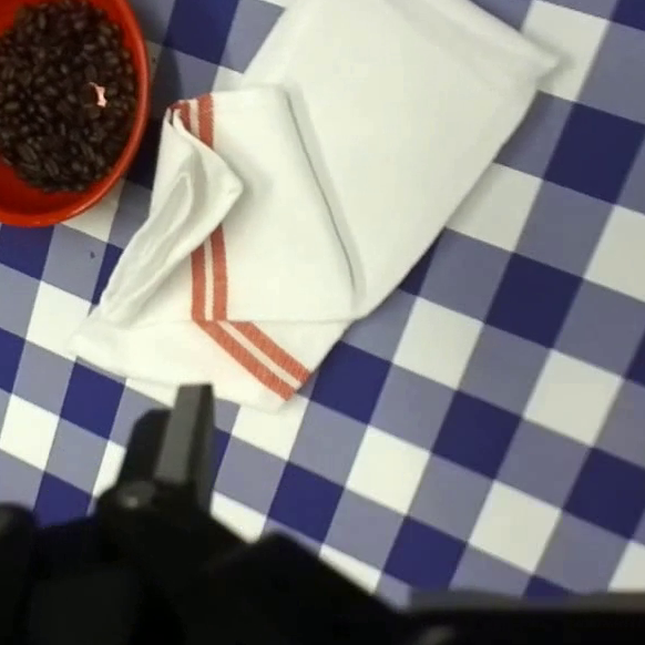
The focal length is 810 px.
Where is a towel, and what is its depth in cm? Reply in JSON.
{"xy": [411, 111], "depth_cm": 46.2}
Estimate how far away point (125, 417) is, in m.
0.555
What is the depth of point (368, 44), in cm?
46.4
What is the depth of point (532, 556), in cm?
49.1
